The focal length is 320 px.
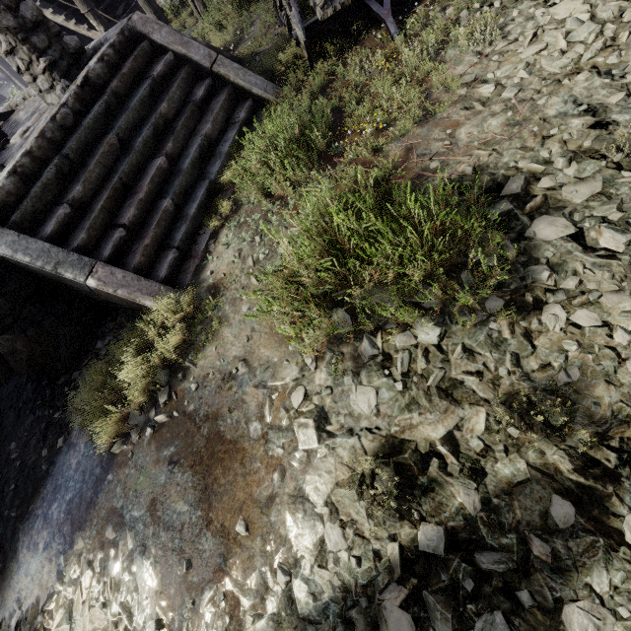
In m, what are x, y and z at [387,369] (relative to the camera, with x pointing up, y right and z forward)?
(-0.40, 0.54, 2.36)

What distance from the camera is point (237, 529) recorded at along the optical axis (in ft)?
7.59

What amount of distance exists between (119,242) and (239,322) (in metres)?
1.93

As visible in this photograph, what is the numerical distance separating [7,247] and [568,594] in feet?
17.1

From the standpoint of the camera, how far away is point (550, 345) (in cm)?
197

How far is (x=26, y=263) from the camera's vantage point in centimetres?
336

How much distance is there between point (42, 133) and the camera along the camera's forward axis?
12.3 feet

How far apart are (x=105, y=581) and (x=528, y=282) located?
13.3ft

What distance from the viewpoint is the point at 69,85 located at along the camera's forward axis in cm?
439

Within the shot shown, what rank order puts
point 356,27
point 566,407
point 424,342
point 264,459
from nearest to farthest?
point 566,407 → point 424,342 → point 264,459 → point 356,27

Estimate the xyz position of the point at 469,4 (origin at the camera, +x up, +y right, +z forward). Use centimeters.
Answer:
(370, 183, 375)

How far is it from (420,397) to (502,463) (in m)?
0.58

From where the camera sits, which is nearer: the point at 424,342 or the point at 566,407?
the point at 566,407

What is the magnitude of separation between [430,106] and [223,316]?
10.4 ft

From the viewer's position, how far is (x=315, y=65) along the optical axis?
15.0ft

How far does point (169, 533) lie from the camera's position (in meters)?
2.56

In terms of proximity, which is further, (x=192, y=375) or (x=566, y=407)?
(x=192, y=375)

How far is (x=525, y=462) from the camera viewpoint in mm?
1782

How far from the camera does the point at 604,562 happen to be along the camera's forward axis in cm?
149

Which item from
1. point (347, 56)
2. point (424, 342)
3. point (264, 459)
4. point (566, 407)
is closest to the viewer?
point (566, 407)

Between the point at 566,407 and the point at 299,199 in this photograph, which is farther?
the point at 299,199

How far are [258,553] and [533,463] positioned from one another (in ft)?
6.13

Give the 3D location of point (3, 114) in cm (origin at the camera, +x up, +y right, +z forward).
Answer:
(413, -642, 649)
